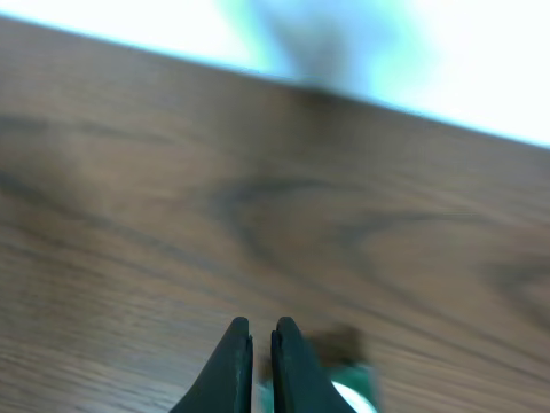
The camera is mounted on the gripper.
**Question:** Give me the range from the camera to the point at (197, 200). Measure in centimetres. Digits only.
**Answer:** 25.2

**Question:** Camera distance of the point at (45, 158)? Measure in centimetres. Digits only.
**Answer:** 25.0

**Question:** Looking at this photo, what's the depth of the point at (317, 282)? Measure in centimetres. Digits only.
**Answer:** 24.5

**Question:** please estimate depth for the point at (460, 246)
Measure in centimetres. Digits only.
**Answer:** 26.0

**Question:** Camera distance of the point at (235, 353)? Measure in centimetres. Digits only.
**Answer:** 7.5

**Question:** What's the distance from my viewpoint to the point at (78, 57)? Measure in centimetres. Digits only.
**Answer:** 27.1

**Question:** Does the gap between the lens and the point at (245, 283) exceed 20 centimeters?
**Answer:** Yes.

